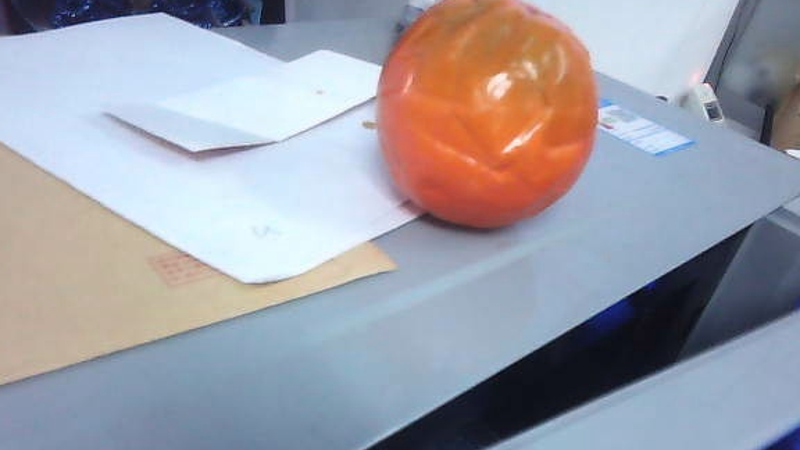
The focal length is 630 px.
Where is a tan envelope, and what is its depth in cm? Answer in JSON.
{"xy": [79, 277], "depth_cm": 17.1}
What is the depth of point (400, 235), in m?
0.219
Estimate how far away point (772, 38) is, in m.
1.024
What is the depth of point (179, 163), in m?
0.227
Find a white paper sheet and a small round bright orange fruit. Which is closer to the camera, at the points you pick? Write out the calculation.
White paper sheet: pixel (232, 167), depth ≈ 23.2 cm
Small round bright orange fruit: pixel (484, 109), depth ≈ 18.6 cm
Compare the depths: 18.6 < 23.2
Answer: small round bright orange fruit
